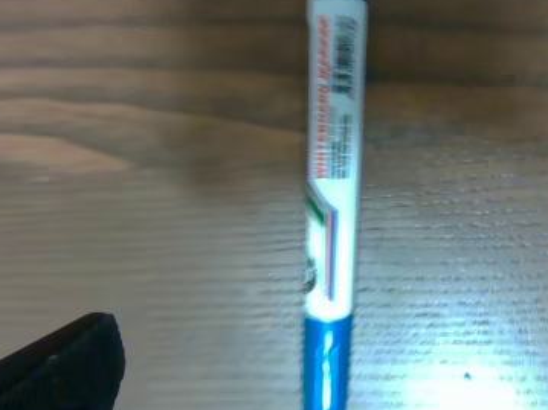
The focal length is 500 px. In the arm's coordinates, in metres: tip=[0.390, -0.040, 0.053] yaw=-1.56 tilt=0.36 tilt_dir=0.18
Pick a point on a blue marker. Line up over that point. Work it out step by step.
Blue marker: at (336, 3)
Going straight down, the gripper lands at: (353, 265)
Offset right in the picture ≈ -0.005 m
Offset up in the picture ≈ 0.073 m
Picture right, in the arm's axes = (cos(yaw), sin(yaw)) = (cos(-1.56), sin(-1.56)) = (0.011, -1.000)
Picture up, in the arm's axes = (-sin(yaw), cos(yaw)) = (1.000, 0.011)
Move = offset right × picture right + offset up × picture up = -0.005 × (0.011, -1.000) + 0.073 × (1.000, 0.011) = (0.073, 0.006) m
New position = tip + move = (0.390, -0.040) + (0.073, 0.006) = (0.463, -0.034) m
Length of the move = √(0.073² + 0.006²) = 0.073 m
Lined up to begin with (within 0.02 m)? 0.073 ≥ 0.02, so no
